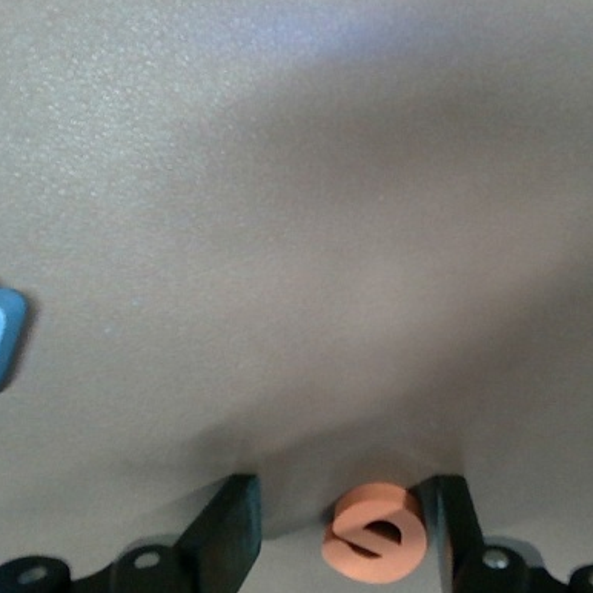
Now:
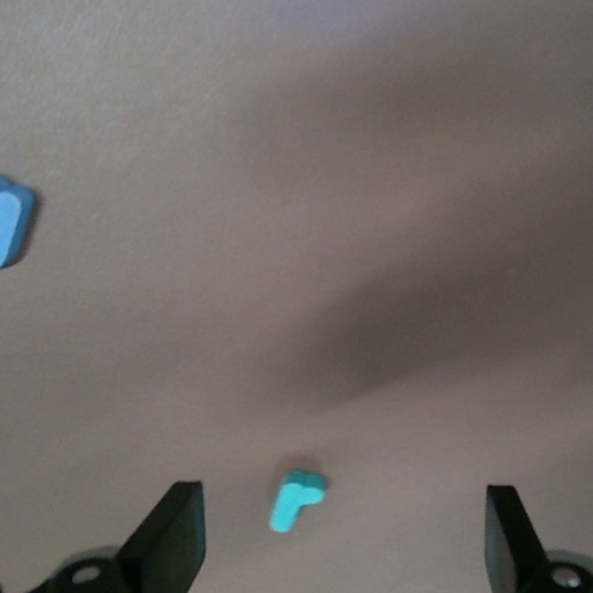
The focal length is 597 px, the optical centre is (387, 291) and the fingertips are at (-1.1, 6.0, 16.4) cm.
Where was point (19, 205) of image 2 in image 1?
[2, 317]
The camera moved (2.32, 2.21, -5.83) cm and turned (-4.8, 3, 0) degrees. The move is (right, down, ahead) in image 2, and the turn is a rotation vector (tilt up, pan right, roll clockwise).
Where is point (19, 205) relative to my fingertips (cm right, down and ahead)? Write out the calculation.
In image 1: (2, 317)
Lens distortion: small
With the camera's turn undone = (2, 317) rotated by (4.8, -3, 0) degrees = (-44, 267)
Shift in x = -44 − 19 = -63 px
Pixels from centre = -44 − 387 = -431 px
Depth = (focal length × move right − pixels from centre × move ahead) / shift = (597 × 2.32 − (-431) × (-5.83)) / (-63) = (1385.04 − 2512.73) / (-63) = -1127.69 / (-63) = 17.9 cm
Right of the camera = (x − centre x) × depth / focal length = (19 − 387) × 17.9 / 597 = -11.0 cm
Down from the camera = (y − centre y) × depth / focal length = (205 − 291) × 17.9 / 597 = -2.6 cm
Offset = (right, down, depth) − fingertips = (-11.0, -2.6, 17.9) − (-1.1, 6.0, 16.4) = (-9.9, -8.6, 1.5) cm
Would the fingertips close on that exact spot? no
